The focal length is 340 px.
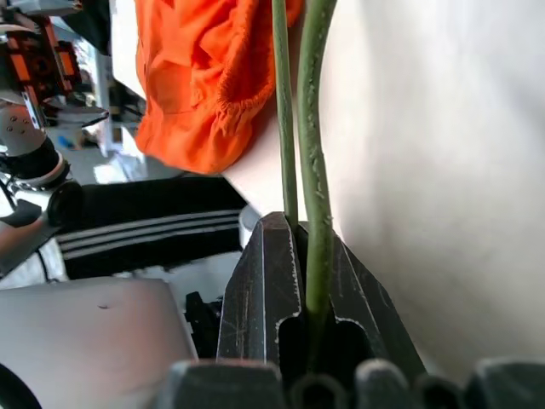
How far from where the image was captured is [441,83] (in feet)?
0.353

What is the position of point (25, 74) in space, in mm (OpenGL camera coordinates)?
(-180, 96, -247)

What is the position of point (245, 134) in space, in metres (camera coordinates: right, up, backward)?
(-0.014, 0.042, -0.206)

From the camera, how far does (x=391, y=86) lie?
0.124 meters

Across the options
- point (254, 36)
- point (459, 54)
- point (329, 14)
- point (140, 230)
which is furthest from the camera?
point (140, 230)

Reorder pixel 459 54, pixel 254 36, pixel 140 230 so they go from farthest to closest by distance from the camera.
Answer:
pixel 140 230
pixel 254 36
pixel 459 54

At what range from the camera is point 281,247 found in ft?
0.234

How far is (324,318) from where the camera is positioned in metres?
0.060

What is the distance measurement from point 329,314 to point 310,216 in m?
0.018

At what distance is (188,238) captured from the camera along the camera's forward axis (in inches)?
35.24

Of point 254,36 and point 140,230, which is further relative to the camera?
point 140,230

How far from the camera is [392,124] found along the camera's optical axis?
0.124 metres

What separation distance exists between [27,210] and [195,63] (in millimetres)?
313

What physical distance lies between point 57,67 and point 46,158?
0.164m

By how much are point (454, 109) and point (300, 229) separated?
6.6cm

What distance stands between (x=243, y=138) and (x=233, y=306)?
0.157m

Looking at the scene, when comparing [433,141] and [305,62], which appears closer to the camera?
[305,62]

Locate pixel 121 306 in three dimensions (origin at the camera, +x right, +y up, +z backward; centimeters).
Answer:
(-13.8, -9.7, -31.5)

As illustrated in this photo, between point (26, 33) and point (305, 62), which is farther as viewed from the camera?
point (26, 33)

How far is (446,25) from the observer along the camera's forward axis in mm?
105

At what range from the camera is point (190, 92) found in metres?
0.251

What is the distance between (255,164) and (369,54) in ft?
0.362

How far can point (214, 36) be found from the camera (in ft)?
0.657
